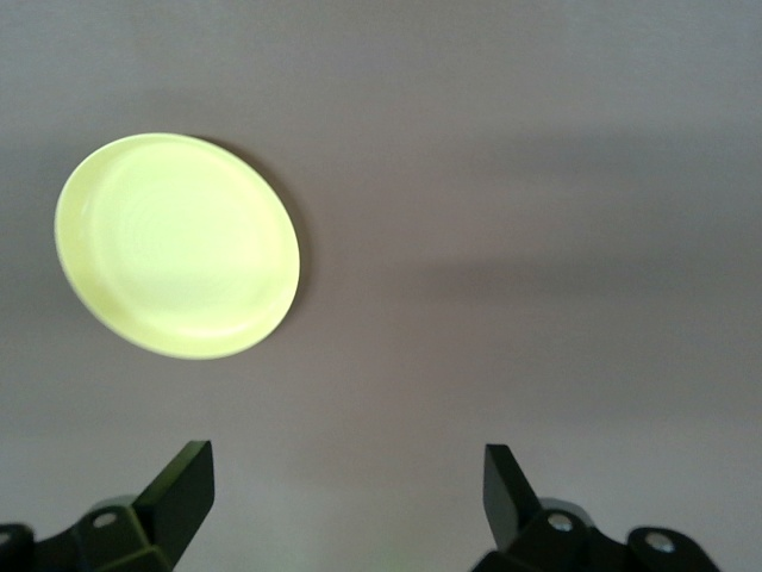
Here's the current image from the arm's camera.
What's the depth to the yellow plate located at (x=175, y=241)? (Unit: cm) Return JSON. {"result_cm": 37.1}
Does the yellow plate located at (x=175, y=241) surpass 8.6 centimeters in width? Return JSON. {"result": true}
